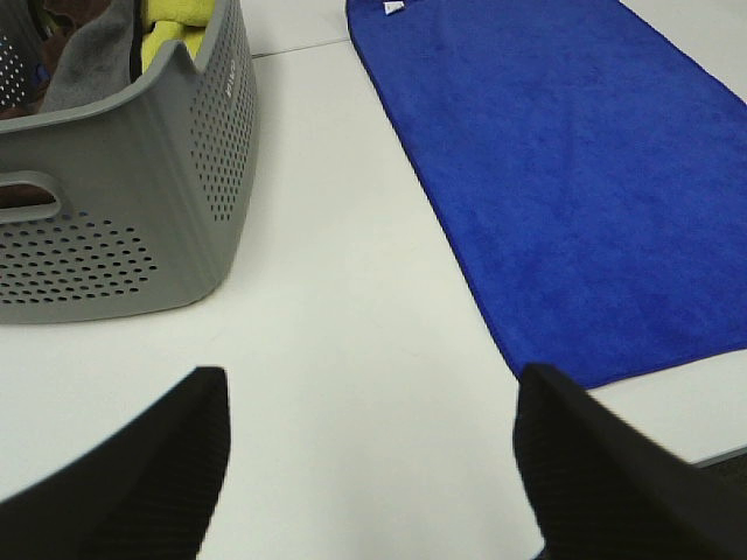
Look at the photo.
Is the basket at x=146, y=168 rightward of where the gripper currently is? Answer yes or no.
no

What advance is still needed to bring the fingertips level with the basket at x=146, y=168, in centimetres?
24.3 cm

